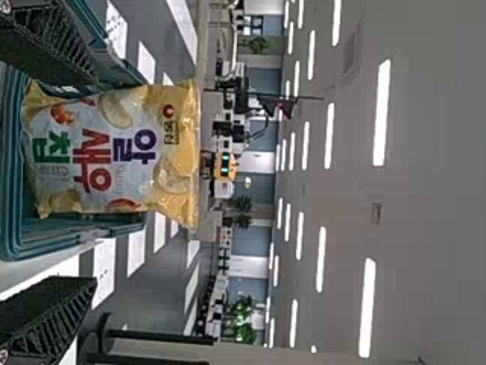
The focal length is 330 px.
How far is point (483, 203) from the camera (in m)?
2.25
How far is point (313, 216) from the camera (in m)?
7.34
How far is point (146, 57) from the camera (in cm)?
329.2
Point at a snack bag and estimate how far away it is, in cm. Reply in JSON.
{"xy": [111, 142], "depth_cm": 40.0}
